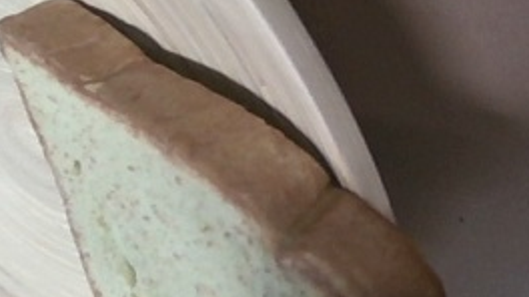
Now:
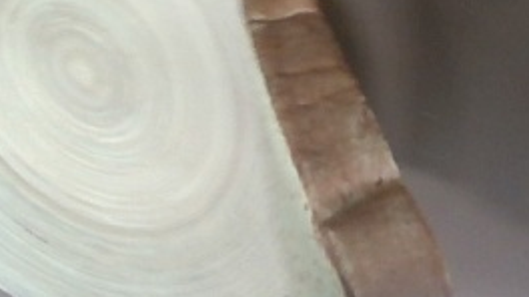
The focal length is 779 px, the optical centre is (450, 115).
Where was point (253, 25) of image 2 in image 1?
moved
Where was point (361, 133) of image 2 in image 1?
moved
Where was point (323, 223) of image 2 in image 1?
moved
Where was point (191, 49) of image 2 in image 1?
hidden
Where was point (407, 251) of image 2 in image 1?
moved
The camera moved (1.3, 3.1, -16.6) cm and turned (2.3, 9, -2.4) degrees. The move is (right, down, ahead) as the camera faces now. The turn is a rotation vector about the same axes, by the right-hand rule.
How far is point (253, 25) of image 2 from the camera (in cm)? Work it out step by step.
In image 1: it moved, so can't triangulate
Depth ≈ 19.3 cm
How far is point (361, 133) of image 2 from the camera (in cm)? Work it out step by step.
In image 1: it moved, so can't triangulate
Depth ≈ 17.6 cm
